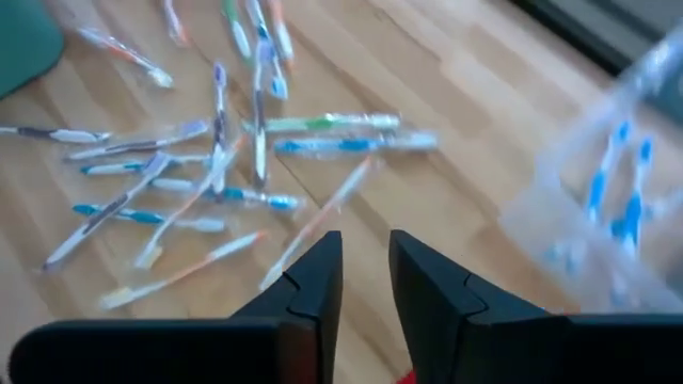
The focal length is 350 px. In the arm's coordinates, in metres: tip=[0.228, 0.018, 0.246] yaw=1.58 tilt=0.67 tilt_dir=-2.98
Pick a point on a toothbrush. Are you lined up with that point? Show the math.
Toothbrush: pixel (126, 293)
Spot straight below the gripper: (381, 282)
Offset right in the picture ~ -0.270 m
Offset up in the picture ~ -0.013 m
Picture right, in the arm's axes = (cos(yaw), sin(yaw)) = (cos(1.58), sin(1.58)) = (-0.009, 1.000)
Picture up, in the arm's axes = (-sin(yaw), cos(yaw)) = (-1.000, -0.009)
Move = offset right * picture right + offset up * picture up = -0.270 * (-0.009, 1.000) + (-0.013) * (-1.000, -0.009) = (0.015, -0.270) m
Goal = tip + move = (0.228, 0.018) + (0.015, -0.270) = (0.243, -0.252) m
Distance to move = sqrt(0.015**2 + (-0.270)**2) = 0.270 m
Lined up (within 0.02 m)? 0.270 >= 0.02, so no
